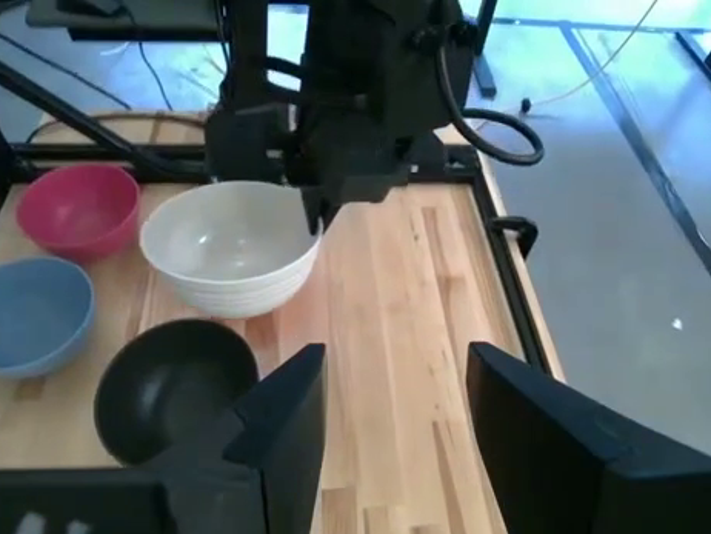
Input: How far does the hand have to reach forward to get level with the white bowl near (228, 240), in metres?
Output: 0.35
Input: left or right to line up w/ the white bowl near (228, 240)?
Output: left
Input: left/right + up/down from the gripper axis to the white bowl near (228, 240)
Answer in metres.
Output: left 0.13, then down 0.07
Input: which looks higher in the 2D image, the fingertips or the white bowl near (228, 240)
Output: the white bowl near (228, 240)
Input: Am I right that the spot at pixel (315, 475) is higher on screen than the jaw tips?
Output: no
